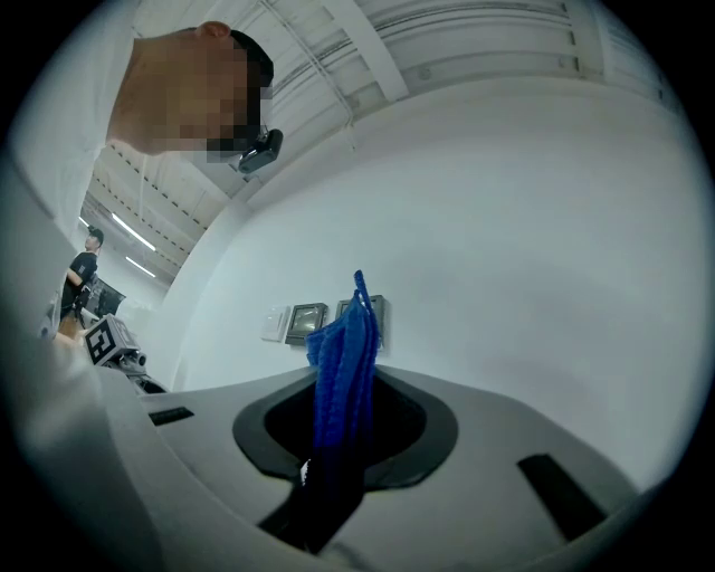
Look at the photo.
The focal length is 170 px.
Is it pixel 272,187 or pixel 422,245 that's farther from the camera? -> Pixel 272,187.
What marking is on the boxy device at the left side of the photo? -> It has a black and white square marker, like a fiducial tag.
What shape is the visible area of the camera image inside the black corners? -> Roughly circular
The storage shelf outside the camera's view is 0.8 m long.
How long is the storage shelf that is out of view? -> The storage shelf is 0.8 m long.
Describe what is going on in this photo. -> A fisheye view shows a gripper holding a bunched piece of blue material in front of a pale wall. A person with a blurred face leans in at the upper left, and another person in dark clothes is visible in the background. The room has a white ceiling with beams and strip lights.
